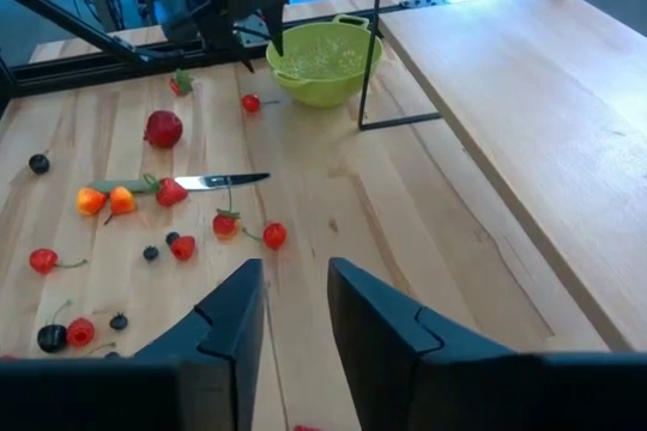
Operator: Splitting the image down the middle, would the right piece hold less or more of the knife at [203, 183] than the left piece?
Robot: less
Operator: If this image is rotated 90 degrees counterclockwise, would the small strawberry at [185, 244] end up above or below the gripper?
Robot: below
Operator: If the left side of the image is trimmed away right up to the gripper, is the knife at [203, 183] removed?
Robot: yes
